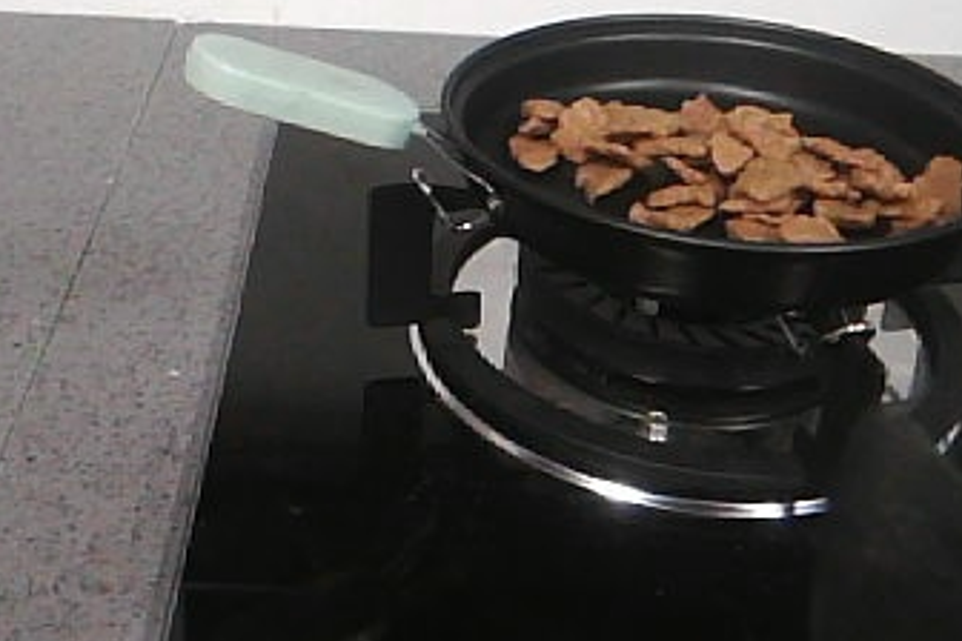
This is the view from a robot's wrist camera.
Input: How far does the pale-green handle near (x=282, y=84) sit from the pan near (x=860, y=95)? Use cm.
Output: 22.0 centimetres
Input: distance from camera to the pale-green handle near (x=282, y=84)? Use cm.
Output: 35.9 centimetres
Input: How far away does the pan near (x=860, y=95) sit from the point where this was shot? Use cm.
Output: 47.5 centimetres
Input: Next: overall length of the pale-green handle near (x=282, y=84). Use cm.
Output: 6.3 centimetres
